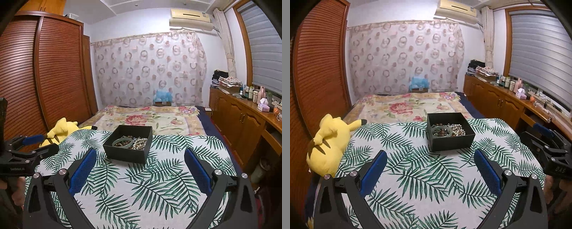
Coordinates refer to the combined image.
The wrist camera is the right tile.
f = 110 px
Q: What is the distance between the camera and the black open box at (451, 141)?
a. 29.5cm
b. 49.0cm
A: a
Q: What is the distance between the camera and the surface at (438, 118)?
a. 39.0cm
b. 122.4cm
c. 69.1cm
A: a
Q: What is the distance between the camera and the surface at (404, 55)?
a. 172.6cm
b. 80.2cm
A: a
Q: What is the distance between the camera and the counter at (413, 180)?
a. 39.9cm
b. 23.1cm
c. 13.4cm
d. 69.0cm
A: b
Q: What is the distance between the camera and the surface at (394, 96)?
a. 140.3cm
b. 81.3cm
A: a
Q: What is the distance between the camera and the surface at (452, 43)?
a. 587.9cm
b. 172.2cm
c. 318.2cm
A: b
